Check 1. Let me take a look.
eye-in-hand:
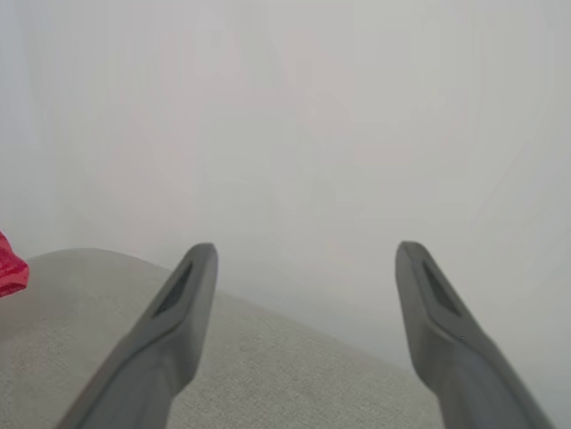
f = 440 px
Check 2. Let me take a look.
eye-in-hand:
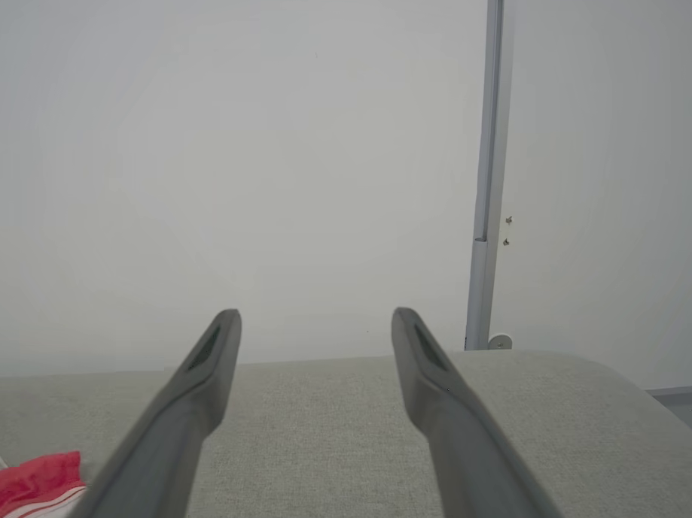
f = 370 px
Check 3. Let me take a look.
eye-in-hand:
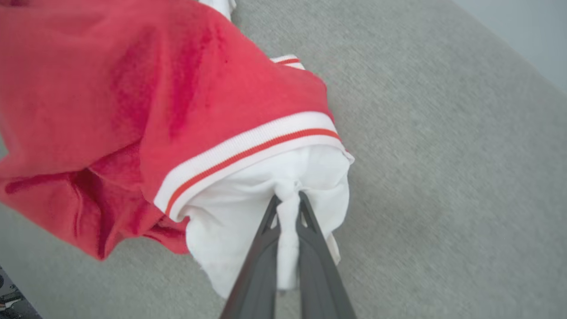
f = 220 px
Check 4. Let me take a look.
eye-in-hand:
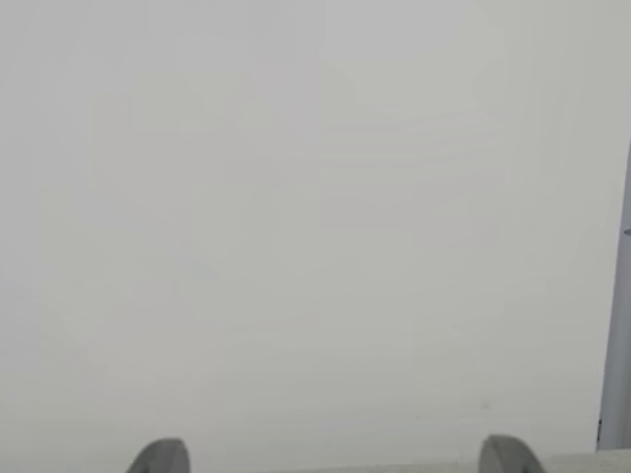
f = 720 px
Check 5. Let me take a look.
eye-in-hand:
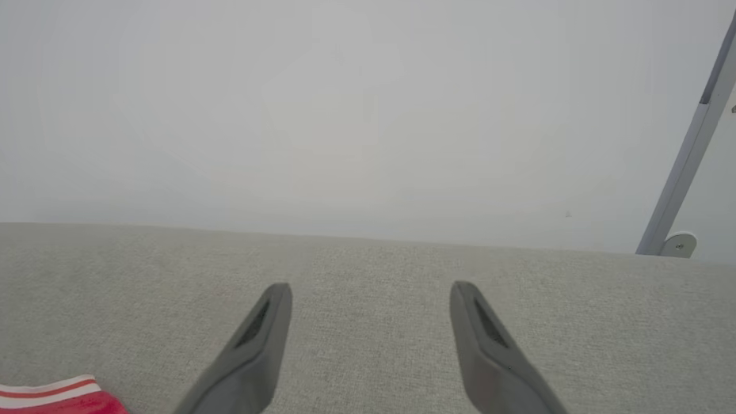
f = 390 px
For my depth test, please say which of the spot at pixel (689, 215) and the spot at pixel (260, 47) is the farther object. the spot at pixel (689, 215)
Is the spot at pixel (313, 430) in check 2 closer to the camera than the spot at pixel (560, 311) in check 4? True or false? true
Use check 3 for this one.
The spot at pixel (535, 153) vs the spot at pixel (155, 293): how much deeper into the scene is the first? around 3.0 cm
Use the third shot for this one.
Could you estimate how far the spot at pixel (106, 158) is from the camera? around 12.6 cm
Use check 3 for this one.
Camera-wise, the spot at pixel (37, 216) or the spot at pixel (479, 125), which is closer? the spot at pixel (37, 216)
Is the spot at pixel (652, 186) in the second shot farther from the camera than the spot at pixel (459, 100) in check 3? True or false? true
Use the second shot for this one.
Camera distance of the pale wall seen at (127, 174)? around 52.2 cm
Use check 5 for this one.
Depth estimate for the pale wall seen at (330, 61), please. around 46.3 cm
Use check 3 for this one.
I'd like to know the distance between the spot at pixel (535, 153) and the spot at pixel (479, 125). around 6.1 cm
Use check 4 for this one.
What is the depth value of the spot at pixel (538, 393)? around 62.7 cm
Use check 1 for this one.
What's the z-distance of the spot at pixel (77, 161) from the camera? around 79.0 cm
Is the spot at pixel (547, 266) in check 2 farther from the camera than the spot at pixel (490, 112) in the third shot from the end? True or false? true
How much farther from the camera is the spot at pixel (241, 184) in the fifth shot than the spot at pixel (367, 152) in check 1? 8.4 cm
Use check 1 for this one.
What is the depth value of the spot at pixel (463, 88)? around 40.4 cm
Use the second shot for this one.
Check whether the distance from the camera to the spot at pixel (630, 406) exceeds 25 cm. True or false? true
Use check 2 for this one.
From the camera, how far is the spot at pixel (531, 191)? around 66.5 cm
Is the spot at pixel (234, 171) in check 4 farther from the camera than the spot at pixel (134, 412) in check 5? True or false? true
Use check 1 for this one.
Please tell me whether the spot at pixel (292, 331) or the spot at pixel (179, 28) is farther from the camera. the spot at pixel (179, 28)
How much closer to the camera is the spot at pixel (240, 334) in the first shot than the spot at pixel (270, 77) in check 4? 12.5 cm
